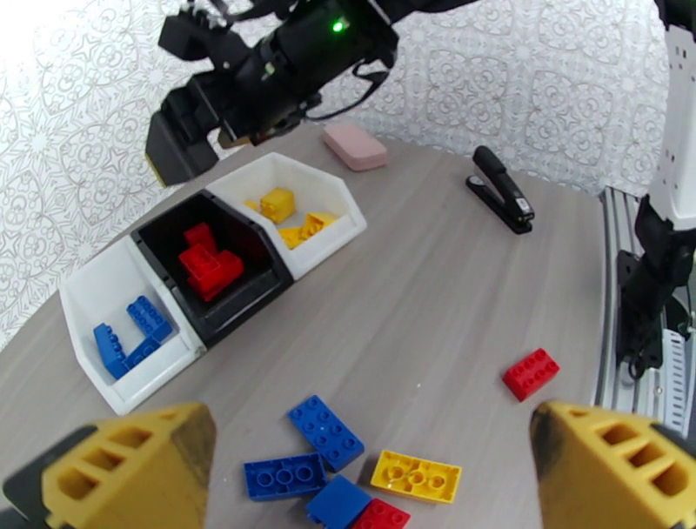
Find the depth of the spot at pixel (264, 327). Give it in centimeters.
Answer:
About 36.8 cm.
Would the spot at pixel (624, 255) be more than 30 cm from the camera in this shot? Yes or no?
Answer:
yes
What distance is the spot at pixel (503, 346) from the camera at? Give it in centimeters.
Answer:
Looks like 34.0 cm.
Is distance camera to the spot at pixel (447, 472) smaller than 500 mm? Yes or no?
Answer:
yes
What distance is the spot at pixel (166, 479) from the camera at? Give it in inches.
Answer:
Around 2.4 in.
